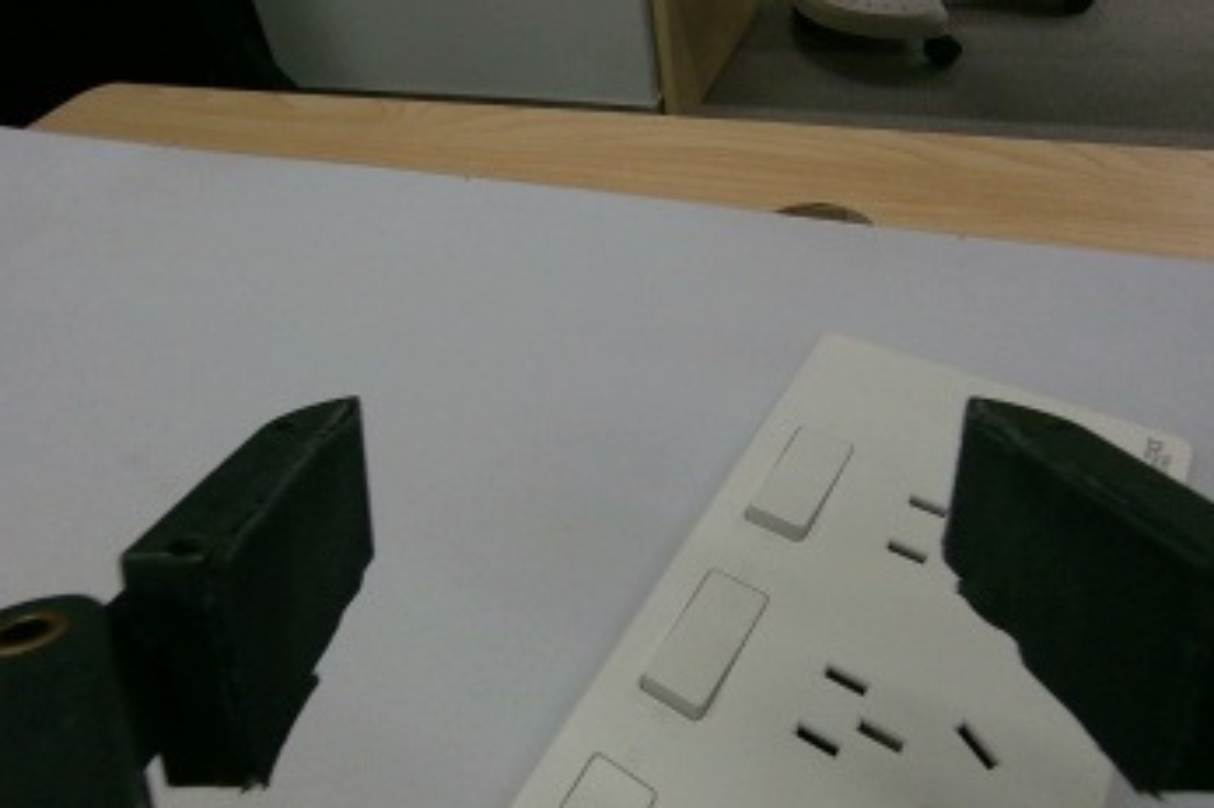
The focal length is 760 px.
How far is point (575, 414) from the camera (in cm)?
23.3
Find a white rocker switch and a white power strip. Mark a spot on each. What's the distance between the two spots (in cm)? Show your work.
White rocker switch: at (785, 505), depth ≈ 16.8 cm
White power strip: at (809, 683), depth ≈ 14.4 cm
Gap across the image ≈ 3.0 cm
Depth gap = 16.8 - 14.4 = 2.4 cm
Distance = √(gap across the image² + depth gap²) = √(3.0² + 2.4²) = 3.8 cm
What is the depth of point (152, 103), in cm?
51.6
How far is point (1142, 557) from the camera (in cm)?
7.1
